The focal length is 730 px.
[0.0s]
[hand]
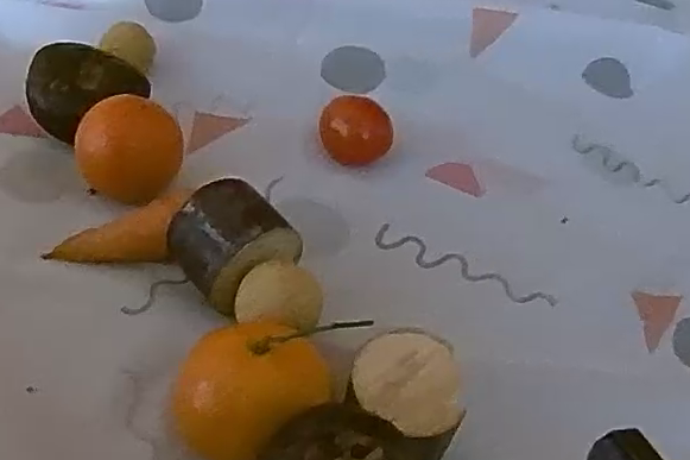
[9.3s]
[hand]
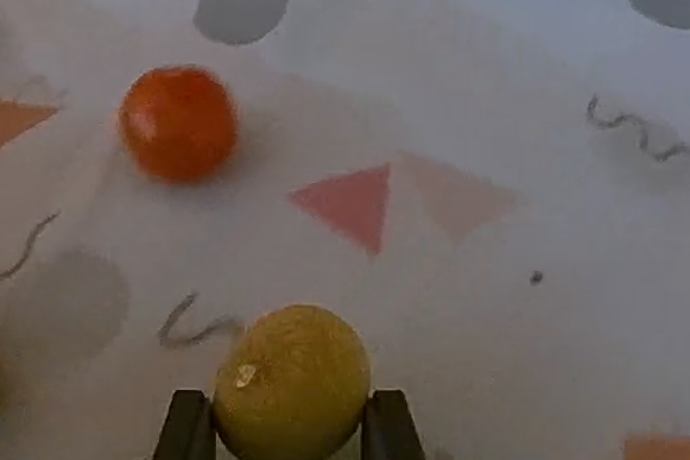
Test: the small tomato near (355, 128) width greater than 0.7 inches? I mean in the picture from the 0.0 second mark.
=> yep
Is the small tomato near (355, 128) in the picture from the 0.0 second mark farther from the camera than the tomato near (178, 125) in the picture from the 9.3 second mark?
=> yep
